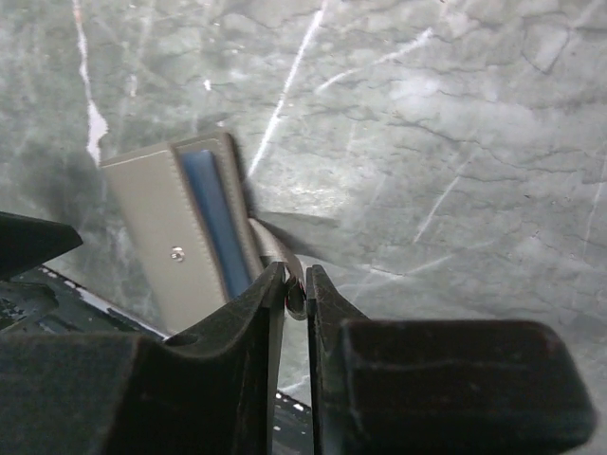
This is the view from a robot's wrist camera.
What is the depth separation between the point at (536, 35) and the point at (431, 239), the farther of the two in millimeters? 36 millimeters
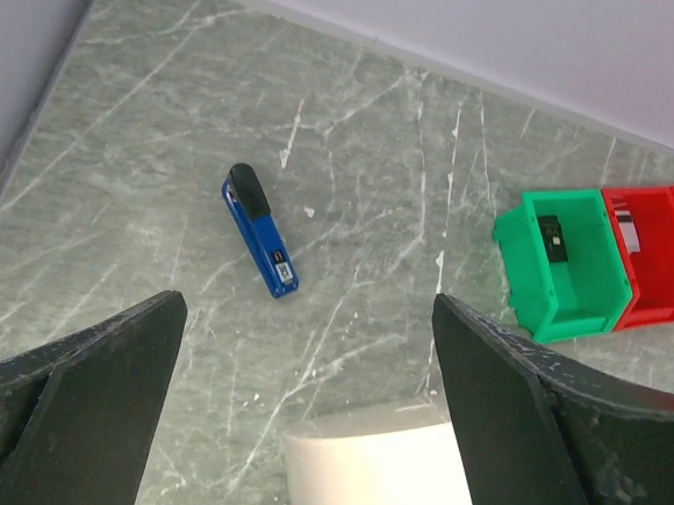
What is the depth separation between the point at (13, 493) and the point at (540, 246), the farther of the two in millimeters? 468 millimeters
